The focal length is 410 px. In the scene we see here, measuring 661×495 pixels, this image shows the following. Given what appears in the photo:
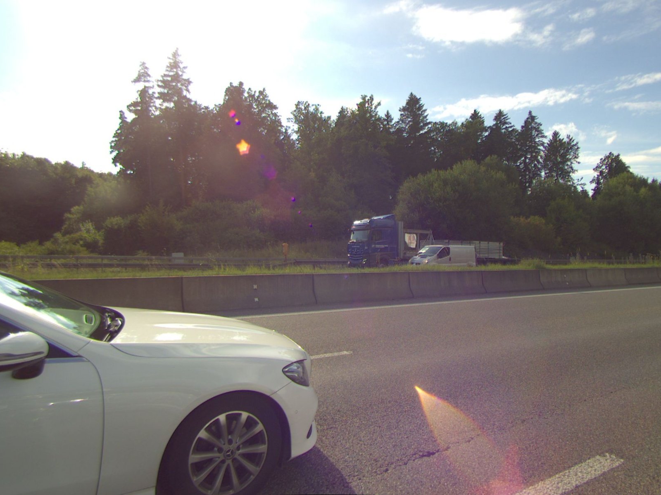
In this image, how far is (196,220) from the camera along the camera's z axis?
43.7 m

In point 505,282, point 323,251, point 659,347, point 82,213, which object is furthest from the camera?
point 82,213

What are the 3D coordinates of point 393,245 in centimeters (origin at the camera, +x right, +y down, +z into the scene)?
(433, -13, 2795)

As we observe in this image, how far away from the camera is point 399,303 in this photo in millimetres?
10887

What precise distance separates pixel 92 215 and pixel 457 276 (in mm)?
76956

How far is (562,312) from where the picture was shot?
32.0 ft

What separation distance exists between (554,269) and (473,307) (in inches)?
363

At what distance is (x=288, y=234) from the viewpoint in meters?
46.0

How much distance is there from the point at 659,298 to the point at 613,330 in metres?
7.32

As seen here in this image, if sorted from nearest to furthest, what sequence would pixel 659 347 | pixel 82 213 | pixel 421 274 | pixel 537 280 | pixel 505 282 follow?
pixel 659 347 → pixel 421 274 → pixel 505 282 → pixel 537 280 → pixel 82 213

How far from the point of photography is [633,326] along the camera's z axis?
8046 millimetres

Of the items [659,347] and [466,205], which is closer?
[659,347]

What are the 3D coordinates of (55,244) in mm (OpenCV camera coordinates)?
(-25717, -236, 38019)

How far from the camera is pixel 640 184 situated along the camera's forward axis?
7084 cm

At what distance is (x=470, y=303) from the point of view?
1125cm

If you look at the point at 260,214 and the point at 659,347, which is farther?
the point at 260,214

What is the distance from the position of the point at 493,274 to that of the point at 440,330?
29.1ft

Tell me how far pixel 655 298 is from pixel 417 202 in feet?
106

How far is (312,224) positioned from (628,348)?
1653 inches

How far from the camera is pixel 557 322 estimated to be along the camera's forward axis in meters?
8.37

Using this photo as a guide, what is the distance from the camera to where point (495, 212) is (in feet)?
158

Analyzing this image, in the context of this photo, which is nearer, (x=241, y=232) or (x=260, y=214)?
(x=241, y=232)

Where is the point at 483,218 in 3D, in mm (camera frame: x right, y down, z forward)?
(18509, -3421, 49373)
